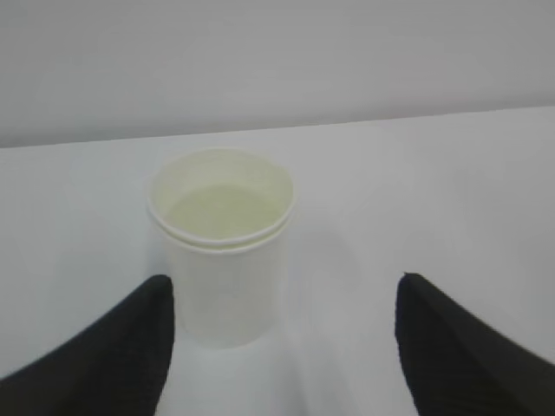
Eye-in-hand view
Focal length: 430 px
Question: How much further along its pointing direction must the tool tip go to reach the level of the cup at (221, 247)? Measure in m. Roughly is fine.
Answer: 0.05 m along the approach axis.

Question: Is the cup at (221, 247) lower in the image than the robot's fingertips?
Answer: Nope.

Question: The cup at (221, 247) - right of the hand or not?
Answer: Nope.

